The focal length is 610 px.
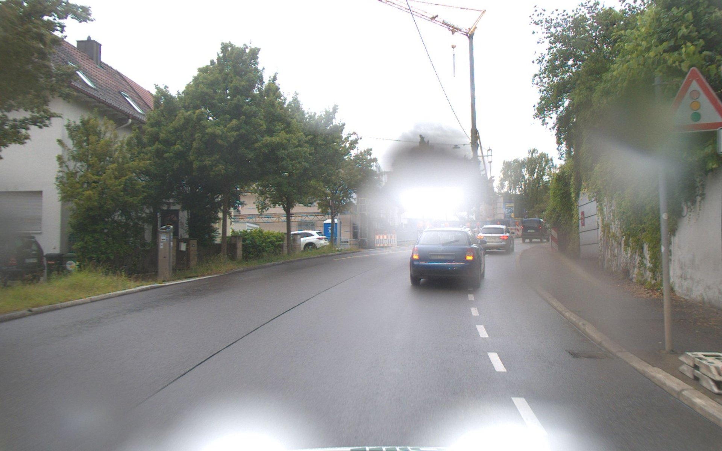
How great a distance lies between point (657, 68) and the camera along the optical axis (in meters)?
10.8

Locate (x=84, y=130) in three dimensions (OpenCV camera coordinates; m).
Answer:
(-9.38, -2.90, 20.19)

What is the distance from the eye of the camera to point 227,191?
2220cm

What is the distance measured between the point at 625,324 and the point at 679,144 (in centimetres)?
330

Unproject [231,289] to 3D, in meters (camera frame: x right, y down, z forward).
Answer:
(-3.32, 1.57, 14.84)

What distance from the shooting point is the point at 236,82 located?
21.0 meters

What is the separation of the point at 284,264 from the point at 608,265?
12570 millimetres

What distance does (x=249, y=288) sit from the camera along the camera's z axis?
14935 millimetres

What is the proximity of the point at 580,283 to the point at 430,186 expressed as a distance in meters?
35.2

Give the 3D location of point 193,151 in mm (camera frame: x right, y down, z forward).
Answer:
(-5628, -2194, 19741)

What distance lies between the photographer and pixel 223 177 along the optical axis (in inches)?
797

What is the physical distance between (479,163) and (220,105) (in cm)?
4488

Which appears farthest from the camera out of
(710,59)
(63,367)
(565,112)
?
(565,112)

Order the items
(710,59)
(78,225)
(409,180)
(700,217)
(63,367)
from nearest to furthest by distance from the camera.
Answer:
1. (63,367)
2. (710,59)
3. (700,217)
4. (78,225)
5. (409,180)

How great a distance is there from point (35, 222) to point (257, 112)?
8.36 meters

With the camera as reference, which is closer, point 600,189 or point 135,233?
point 600,189

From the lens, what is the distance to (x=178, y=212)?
92.3ft

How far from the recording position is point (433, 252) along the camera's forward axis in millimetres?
13994

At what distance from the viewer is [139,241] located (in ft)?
74.6

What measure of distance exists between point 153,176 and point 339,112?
430 inches

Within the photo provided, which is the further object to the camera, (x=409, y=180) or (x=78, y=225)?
(x=409, y=180)

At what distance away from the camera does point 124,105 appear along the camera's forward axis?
27.4 meters

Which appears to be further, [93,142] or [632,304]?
[93,142]
